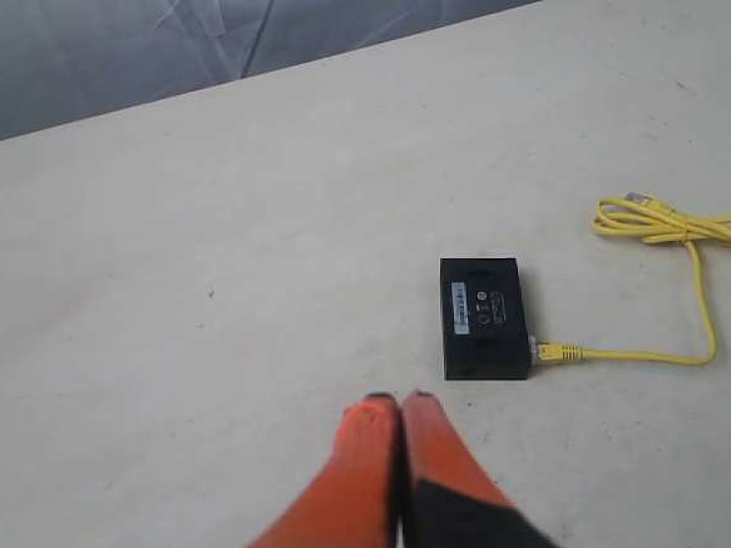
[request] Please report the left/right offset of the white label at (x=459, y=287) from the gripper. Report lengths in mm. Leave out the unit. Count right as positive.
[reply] 42
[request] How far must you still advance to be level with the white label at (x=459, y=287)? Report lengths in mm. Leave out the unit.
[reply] 287
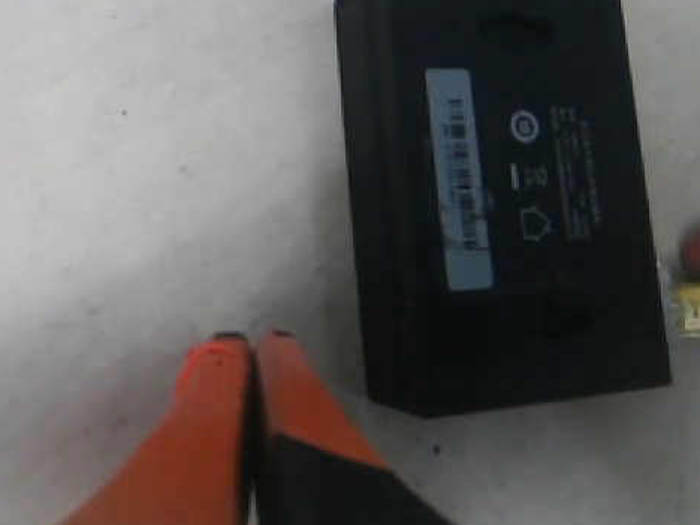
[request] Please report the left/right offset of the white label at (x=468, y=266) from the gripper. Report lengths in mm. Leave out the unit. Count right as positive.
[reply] 37
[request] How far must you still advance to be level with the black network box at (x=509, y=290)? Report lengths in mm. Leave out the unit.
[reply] 15
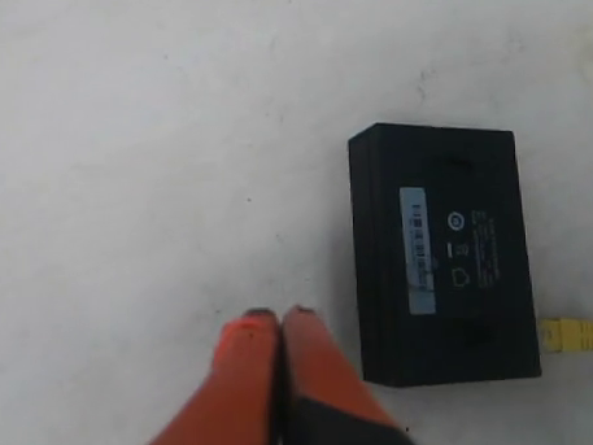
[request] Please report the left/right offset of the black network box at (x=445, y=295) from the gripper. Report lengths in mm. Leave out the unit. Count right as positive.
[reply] 52
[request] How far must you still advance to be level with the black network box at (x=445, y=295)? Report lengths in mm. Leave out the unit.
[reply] 75
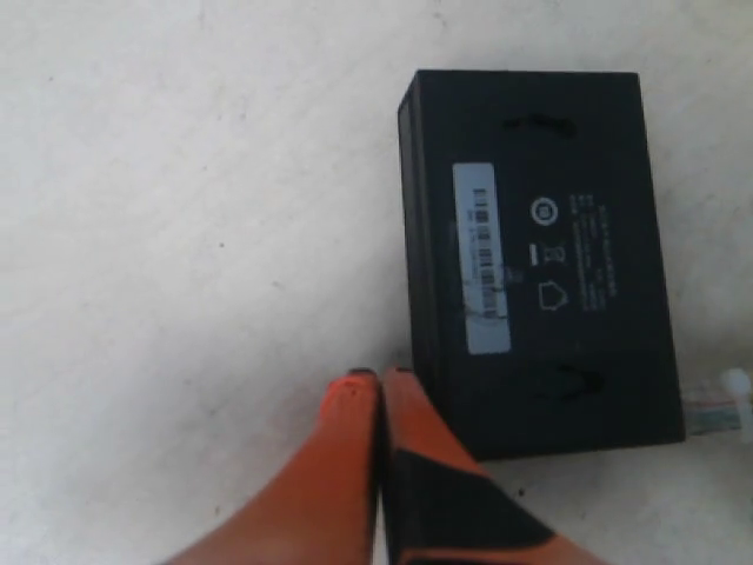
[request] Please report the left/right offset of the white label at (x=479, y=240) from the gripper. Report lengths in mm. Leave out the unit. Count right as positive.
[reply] 20
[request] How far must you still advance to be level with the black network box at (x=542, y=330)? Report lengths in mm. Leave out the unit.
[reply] 6
